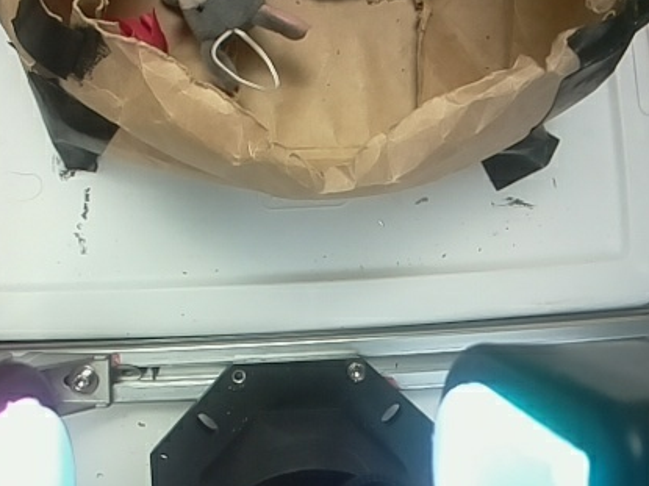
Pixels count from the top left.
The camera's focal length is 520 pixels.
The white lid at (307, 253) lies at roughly 11 inches from the camera.
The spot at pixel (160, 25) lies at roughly 10 inches from the camera.
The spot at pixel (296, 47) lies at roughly 11 inches from the camera.
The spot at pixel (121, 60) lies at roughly 6 inches from the camera.
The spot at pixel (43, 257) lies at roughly 10 inches from the camera.
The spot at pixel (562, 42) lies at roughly 7 inches from the camera.
